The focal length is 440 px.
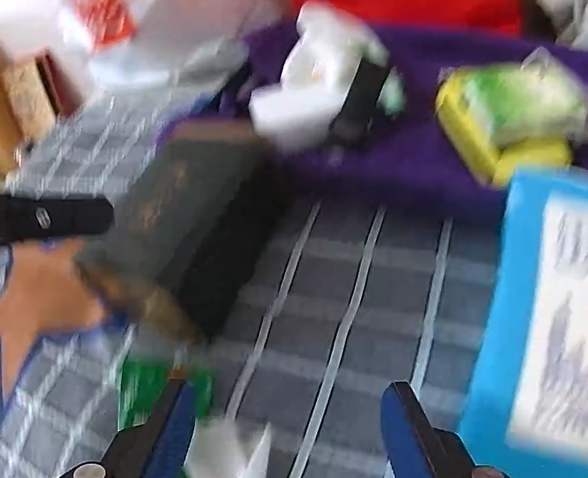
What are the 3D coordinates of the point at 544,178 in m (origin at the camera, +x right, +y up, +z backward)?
(0.123, 0.032, -0.190)

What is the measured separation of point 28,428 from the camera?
222 millimetres

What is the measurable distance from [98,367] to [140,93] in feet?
1.09

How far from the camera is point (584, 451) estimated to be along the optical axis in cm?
11.3

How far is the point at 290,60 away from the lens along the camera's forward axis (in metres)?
0.32

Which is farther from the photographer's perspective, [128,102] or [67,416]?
[128,102]

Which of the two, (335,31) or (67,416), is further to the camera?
(335,31)

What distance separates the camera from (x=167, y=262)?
0.669 feet

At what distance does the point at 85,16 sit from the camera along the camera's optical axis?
1.268 feet

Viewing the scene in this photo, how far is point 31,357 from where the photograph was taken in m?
0.26

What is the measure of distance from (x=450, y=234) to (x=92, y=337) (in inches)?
9.30

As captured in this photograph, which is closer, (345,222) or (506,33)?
(345,222)

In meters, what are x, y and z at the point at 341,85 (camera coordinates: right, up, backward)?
(0.035, 0.113, -0.308)

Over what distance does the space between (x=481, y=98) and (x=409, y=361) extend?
16.8 centimetres

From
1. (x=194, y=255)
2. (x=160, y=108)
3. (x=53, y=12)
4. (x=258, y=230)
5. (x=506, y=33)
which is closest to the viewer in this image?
(x=194, y=255)

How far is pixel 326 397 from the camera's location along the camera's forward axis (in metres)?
0.20

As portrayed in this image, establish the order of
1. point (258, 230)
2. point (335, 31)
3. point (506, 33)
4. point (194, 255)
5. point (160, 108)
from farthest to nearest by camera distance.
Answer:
point (160, 108) → point (506, 33) → point (335, 31) → point (258, 230) → point (194, 255)

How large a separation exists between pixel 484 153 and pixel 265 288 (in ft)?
0.53

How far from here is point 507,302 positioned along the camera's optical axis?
0.517ft

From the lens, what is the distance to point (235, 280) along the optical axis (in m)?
0.25

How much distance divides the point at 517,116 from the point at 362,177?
0.11 m

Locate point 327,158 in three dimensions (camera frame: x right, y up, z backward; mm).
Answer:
(20, 49, -266)

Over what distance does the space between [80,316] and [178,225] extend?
121 mm
